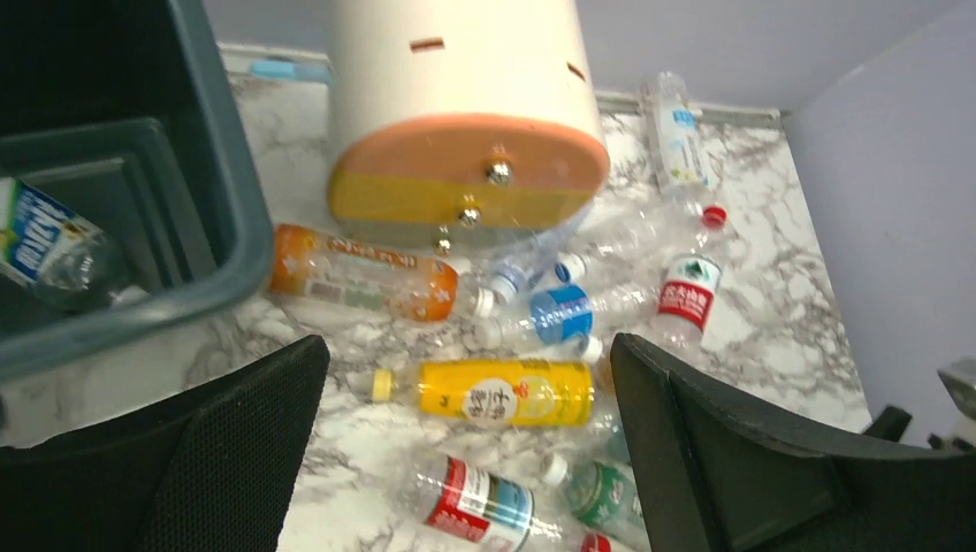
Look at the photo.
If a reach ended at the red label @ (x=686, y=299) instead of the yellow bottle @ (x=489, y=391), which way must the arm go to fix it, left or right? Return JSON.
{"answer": "left"}

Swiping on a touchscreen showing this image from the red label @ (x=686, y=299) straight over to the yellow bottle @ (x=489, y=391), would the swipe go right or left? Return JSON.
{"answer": "left"}

